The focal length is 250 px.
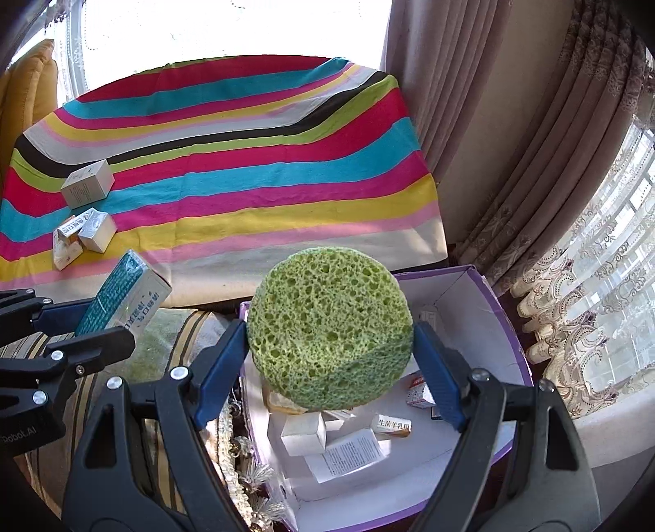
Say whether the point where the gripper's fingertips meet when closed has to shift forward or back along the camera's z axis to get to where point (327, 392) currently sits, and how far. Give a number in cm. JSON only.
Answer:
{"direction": "back", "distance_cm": 3.3}

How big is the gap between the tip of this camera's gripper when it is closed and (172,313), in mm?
167

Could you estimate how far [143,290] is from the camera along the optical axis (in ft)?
0.337

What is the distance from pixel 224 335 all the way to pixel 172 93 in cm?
69.1

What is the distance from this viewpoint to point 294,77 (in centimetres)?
54.4

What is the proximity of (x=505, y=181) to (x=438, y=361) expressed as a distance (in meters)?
0.967

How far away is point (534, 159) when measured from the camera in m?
0.591

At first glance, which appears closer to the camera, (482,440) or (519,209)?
(482,440)

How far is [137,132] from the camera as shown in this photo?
0.425m

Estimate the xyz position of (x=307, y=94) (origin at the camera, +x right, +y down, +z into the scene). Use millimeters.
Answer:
(-58, -389, 521)

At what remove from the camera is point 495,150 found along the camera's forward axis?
0.656 meters

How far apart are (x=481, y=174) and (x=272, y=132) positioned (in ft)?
2.337

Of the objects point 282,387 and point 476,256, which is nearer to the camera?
point 282,387

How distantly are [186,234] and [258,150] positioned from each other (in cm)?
21.7

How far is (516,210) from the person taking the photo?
2.329 feet

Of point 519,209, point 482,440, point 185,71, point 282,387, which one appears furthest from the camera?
point 519,209

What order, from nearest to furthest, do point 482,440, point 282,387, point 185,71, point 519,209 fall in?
point 482,440 → point 282,387 → point 185,71 → point 519,209

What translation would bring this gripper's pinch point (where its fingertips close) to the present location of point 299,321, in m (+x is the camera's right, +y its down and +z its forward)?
(-0.015, -0.007, -0.022)

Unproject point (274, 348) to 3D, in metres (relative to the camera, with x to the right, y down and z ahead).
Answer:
(-0.025, 0.040, 0.102)

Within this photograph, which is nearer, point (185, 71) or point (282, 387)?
point (282, 387)

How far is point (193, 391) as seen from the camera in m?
0.065

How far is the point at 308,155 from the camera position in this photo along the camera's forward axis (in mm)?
417

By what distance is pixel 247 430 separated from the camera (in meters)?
0.158

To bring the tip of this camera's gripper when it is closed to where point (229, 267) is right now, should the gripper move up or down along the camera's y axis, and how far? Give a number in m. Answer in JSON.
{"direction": "up", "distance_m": 0.022}

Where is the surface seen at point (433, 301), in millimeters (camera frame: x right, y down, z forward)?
(167, 77, 385)

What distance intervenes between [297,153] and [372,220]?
19.3 cm

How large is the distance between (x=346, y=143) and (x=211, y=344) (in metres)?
0.387
